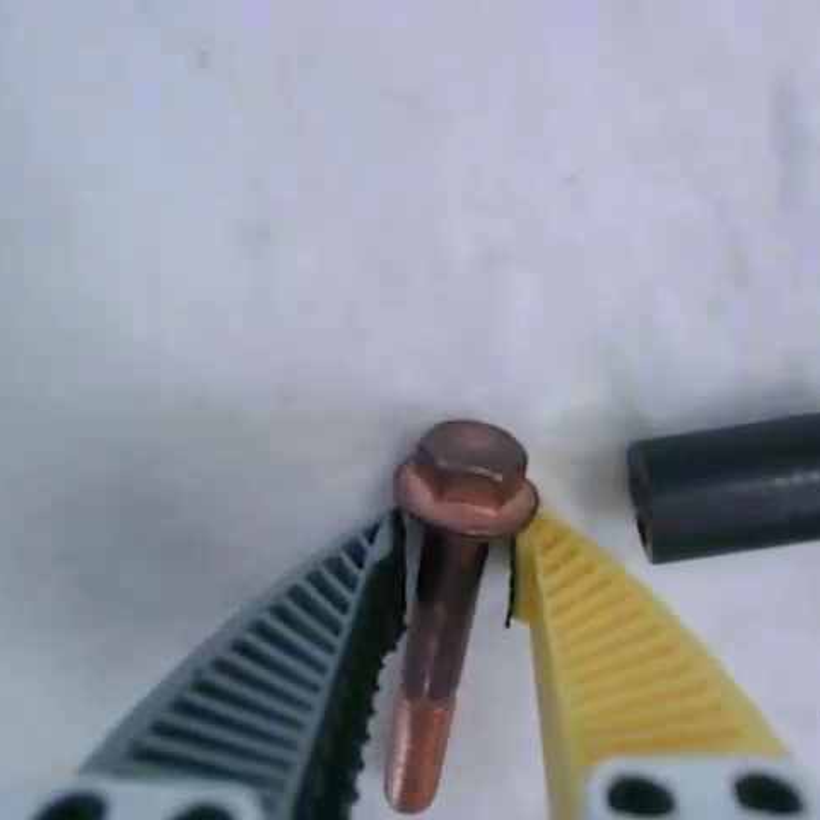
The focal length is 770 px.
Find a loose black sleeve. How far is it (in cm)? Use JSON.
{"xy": [767, 484], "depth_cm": 10.5}
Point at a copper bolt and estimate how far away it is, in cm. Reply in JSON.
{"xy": [441, 598], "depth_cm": 11.6}
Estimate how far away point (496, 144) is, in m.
0.104
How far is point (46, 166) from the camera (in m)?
0.104
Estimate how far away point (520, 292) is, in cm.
11.0
